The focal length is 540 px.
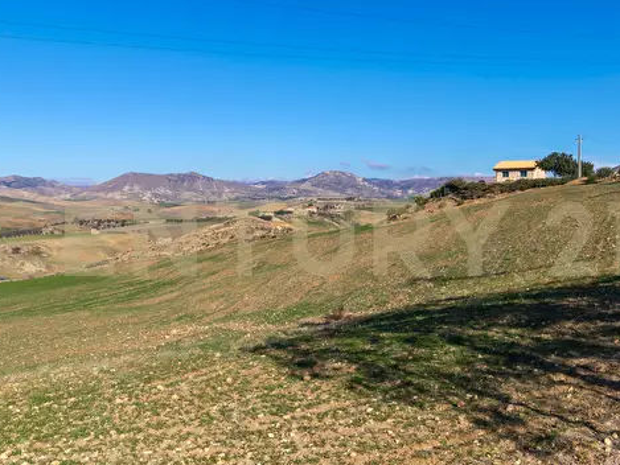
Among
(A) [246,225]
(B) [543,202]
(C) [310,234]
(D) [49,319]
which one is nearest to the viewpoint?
(D) [49,319]

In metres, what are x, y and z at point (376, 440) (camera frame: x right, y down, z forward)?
(1.26, 3.98, 10.20)

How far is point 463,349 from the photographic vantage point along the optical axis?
14924 millimetres

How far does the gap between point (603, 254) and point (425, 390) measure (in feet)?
54.9

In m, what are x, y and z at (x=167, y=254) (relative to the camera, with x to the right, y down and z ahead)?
(-17.88, 2.86, 68.08)

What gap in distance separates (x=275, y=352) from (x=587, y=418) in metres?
10.4

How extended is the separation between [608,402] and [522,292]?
1052 cm

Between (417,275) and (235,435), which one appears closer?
(235,435)

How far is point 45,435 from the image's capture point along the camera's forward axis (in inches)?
475

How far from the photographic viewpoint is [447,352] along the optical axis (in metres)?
14.9

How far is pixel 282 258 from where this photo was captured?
45.6 m

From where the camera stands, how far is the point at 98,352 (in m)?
22.5

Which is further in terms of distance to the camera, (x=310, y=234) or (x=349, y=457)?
(x=310, y=234)

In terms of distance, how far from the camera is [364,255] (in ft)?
129

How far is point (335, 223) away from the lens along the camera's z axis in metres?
70.4

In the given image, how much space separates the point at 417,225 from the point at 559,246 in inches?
823

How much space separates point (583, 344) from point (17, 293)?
183 ft

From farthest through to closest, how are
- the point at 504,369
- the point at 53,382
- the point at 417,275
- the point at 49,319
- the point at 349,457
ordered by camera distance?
the point at 49,319, the point at 417,275, the point at 53,382, the point at 504,369, the point at 349,457

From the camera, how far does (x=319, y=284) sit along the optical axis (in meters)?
32.7

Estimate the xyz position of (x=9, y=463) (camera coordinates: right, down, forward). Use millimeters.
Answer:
(-5876, 4543, 10609)

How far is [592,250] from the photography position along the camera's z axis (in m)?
26.2

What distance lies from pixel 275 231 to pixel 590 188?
36.3 metres

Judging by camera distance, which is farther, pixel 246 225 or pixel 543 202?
pixel 246 225
